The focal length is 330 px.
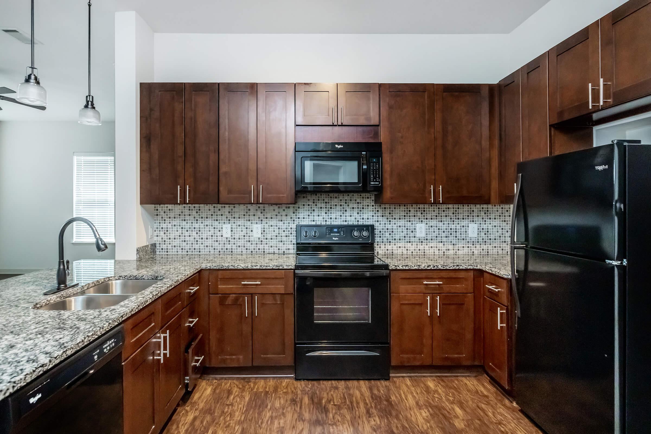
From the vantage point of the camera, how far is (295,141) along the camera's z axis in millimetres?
2762

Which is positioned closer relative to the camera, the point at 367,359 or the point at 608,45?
the point at 608,45

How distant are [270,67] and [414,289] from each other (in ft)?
7.70

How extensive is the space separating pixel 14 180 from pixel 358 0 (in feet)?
22.2

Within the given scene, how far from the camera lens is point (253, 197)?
277 cm

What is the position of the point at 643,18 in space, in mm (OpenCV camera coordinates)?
(1515, -946, 1568)

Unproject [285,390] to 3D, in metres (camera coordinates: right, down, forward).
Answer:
(-0.29, 1.25, 2.37)

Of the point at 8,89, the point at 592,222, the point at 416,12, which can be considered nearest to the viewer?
the point at 592,222

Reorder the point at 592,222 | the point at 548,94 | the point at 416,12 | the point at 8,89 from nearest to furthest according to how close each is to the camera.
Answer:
the point at 592,222 → the point at 548,94 → the point at 416,12 → the point at 8,89

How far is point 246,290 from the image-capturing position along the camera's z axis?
251cm

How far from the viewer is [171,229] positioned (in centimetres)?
304

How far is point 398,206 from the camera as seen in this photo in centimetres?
306

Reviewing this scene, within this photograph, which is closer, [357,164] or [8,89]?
[357,164]

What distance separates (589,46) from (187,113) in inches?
110

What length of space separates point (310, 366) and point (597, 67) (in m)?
2.62

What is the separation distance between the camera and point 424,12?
272 cm

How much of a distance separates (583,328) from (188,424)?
2.20 meters

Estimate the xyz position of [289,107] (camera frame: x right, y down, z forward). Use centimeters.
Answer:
(-30, -91, 275)

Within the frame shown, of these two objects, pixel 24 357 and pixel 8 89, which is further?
pixel 8 89

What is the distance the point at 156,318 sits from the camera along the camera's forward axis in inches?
67.3

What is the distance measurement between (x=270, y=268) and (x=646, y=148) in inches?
86.2

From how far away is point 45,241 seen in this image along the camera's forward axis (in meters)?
5.88

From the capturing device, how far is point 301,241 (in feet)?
9.86
